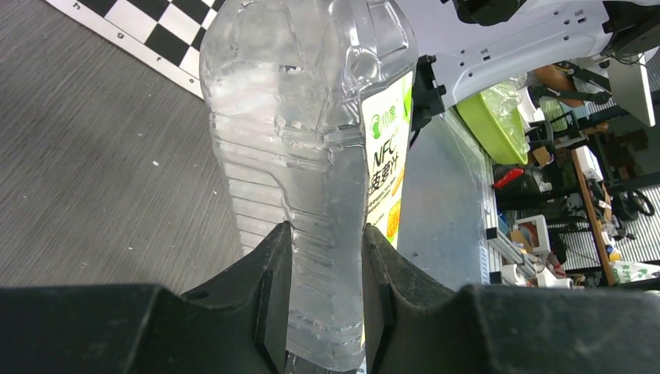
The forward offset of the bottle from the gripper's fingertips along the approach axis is 36 mm.
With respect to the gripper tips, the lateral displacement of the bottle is 5 mm to the left.
